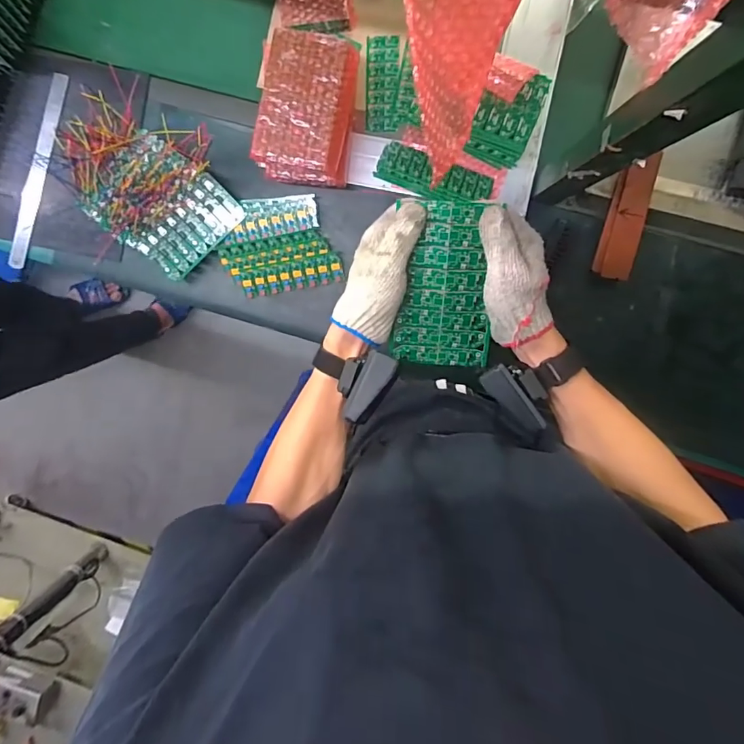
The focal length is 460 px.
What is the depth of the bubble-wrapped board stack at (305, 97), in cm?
65.6
